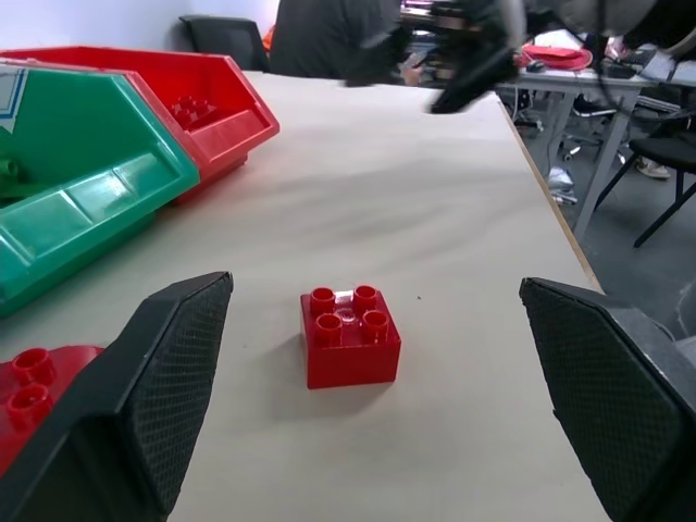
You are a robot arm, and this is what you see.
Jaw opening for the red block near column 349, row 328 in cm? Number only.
3.3
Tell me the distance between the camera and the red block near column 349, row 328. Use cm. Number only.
15.4
